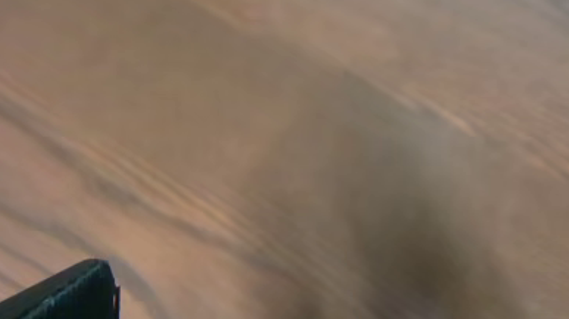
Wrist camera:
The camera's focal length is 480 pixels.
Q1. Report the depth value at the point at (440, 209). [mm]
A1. 348

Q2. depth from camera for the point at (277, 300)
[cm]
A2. 31.1

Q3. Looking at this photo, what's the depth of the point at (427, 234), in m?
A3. 0.336

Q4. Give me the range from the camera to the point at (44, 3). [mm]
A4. 464

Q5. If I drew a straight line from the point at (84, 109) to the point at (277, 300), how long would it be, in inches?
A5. 8.5

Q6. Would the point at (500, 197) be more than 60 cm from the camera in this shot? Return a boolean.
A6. False

